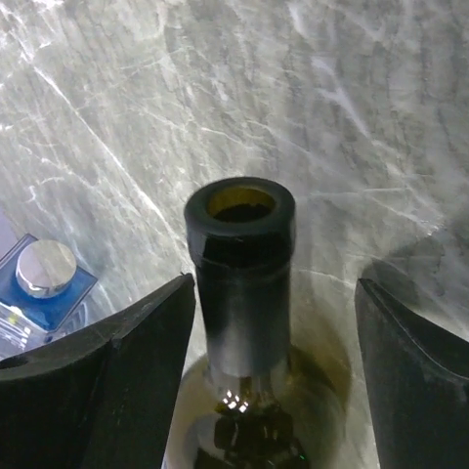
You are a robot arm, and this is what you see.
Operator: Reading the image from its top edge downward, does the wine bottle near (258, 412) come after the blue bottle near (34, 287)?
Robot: Yes.
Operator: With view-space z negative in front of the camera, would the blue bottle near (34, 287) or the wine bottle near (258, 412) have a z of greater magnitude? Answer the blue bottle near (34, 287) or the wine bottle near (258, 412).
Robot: The blue bottle.
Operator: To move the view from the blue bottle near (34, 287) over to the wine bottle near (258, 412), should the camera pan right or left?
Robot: Right.
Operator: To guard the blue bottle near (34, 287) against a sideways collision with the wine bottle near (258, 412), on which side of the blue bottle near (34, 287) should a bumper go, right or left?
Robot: Right.
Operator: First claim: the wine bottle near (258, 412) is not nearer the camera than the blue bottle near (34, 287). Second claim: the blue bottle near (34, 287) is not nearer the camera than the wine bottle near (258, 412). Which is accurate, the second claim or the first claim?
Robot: The second claim.
